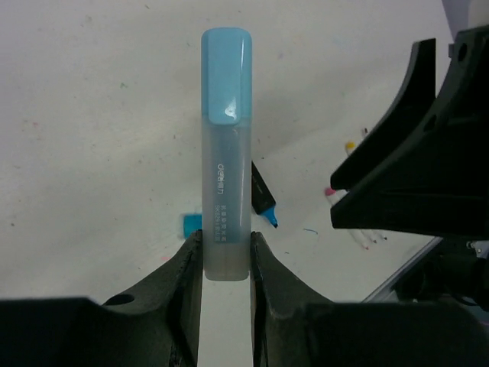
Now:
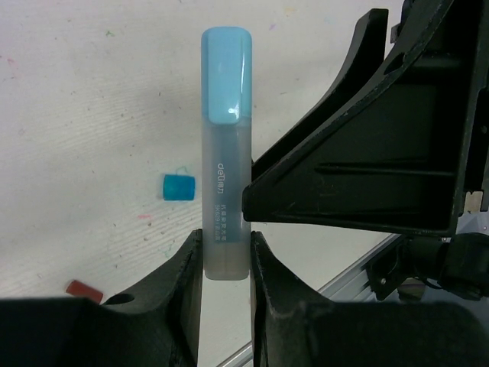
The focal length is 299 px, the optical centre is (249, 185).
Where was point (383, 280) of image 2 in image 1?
[414, 301]
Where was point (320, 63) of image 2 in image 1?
[332, 85]
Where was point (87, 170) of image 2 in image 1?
[110, 218]
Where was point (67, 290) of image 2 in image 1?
hidden
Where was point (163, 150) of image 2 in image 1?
[181, 191]
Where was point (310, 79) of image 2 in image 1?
[323, 102]
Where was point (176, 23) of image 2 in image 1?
[185, 66]
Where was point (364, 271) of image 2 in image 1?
[393, 292]
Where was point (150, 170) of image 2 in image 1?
[169, 211]
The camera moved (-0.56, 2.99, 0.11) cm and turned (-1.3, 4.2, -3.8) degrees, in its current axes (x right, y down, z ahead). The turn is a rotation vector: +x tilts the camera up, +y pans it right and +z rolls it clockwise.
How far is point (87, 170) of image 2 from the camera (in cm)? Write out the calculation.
In image 1: (110, 218)
Lens distortion: small
Corrected for the turn = (110, 218) rotated by (1.3, -4.2, 3.8) degrees = (81, 202)
Disparity in y = 202 - 170 = 32 px
Pixels from centre = 202 - 185 = 17 px
Depth = (focal length * move down - pixels from centre * move ahead) / disparity = (299 * 2.99 - 17 * 0.11) / 32 = (894.01 - 1.87) / 32 = 892.14 / 32 = 27.9 cm
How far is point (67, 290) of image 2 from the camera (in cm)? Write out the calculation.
In image 1: hidden, so can't triangulate
Estimated depth: about 26.4 cm
